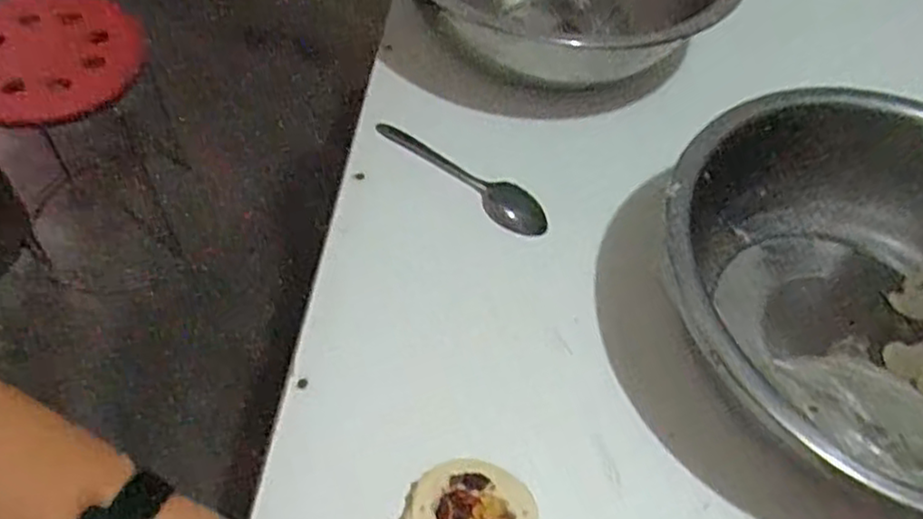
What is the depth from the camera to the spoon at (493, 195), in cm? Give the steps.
Opposite edges: (387, 124), (537, 235)
Real size across the line of sight ≈ 16.4 cm
Apparent size = √((537 - 387)² + (235 - 124)²) = 187 px
Focal length ≈ 720 px
Depth = focal length · real size / apparent size = 720 · 16.4 / 187 = 63.1 cm
